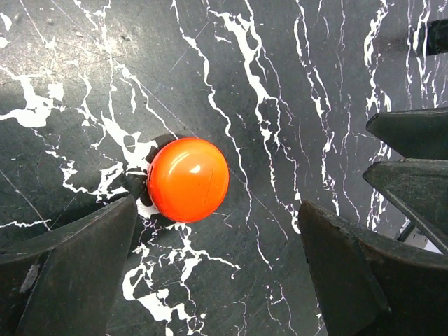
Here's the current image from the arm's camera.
> how wide would u say the glossy orange-red round disc at (189, 171) is
4.7 cm
